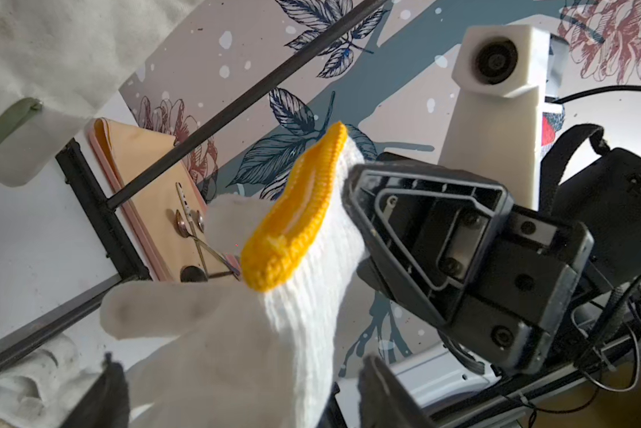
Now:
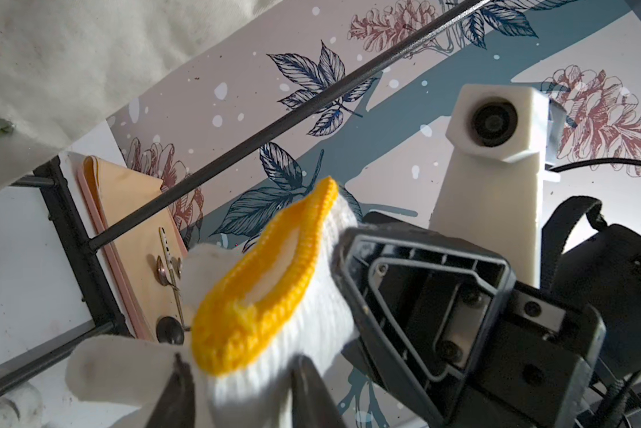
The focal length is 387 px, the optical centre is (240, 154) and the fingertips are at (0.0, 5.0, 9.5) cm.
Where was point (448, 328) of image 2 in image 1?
[450, 247]
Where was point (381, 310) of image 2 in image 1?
[388, 232]
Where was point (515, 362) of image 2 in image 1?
[510, 273]
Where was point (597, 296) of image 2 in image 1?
[594, 214]
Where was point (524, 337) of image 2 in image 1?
[519, 252]
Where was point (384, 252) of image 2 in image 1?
[389, 184]
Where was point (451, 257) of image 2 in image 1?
[451, 185]
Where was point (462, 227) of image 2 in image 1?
[467, 159]
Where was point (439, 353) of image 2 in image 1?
[441, 267]
